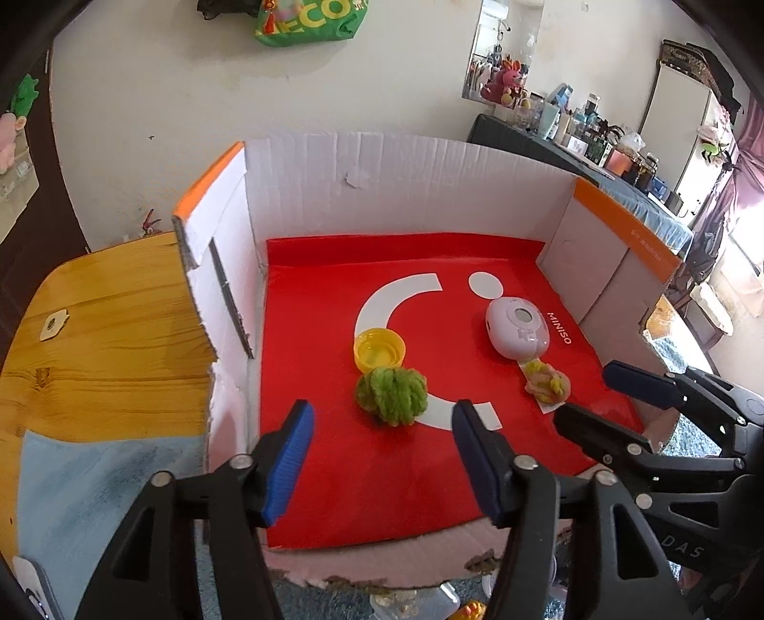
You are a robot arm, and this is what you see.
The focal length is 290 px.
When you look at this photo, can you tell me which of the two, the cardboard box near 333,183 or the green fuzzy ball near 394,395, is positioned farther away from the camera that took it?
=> The cardboard box.
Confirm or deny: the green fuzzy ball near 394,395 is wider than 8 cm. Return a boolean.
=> False
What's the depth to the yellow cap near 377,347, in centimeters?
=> 17.6 cm.
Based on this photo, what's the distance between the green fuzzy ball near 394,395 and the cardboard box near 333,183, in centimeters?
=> 14.7 cm.
